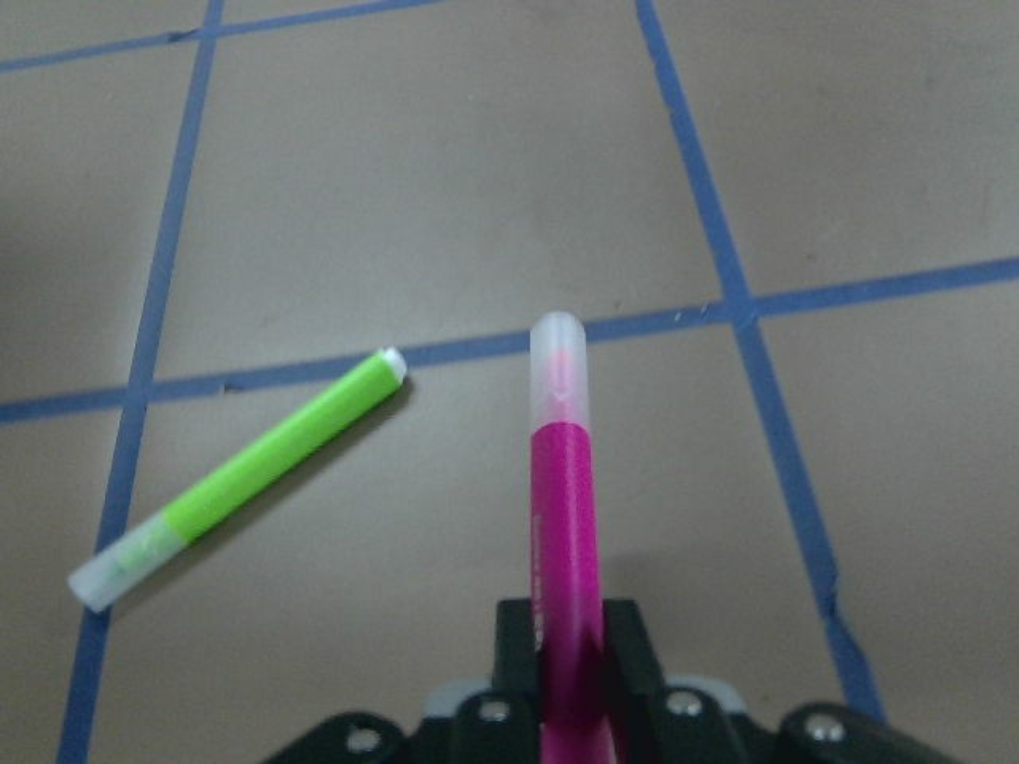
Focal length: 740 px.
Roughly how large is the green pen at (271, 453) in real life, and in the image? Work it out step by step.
True size ≈ 13.3 cm
Opposite edges: (79, 597), (401, 357)
Size in the image = sqrt((401 - 79)^2 + (597 - 357)^2) = 402 px
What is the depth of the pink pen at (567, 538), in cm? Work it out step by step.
True size ≈ 1.5 cm
Opposite edges: (532, 540), (595, 537)
Size in the image = sqrt((595 - 532)^2 + (540 - 537)^2) = 63 px
Depth = focal length * true size / size in the image = 740 * 1.5 / 63 = 17.6 cm
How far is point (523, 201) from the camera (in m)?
0.328
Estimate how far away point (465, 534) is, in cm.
25.2
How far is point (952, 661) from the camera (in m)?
0.215
